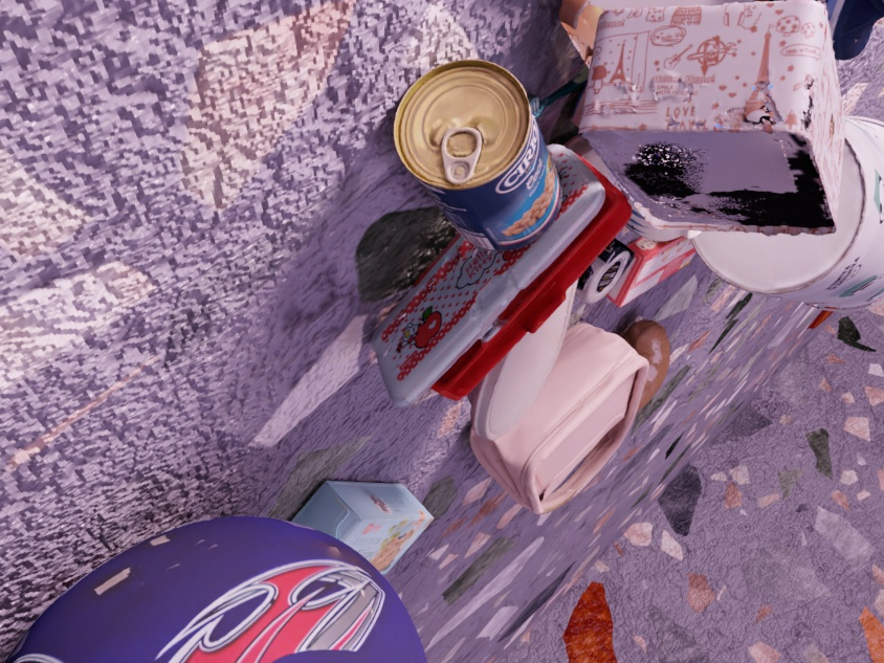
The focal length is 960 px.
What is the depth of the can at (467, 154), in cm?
55.8
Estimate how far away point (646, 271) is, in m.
1.048
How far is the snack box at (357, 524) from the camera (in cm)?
86.1
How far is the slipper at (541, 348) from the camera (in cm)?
77.2
